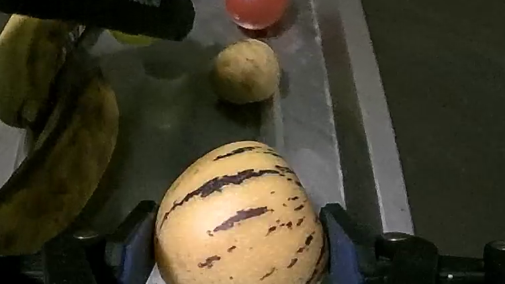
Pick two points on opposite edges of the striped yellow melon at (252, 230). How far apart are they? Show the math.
Real size ≈ 4.4 cm
Endpoints: (165, 283), (310, 197)
Apparent size = √((310 - 165)² + (283 - 197)²) = 169 px
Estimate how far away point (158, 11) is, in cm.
13.6
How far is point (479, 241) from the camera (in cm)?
17.9
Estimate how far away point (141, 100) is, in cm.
23.4
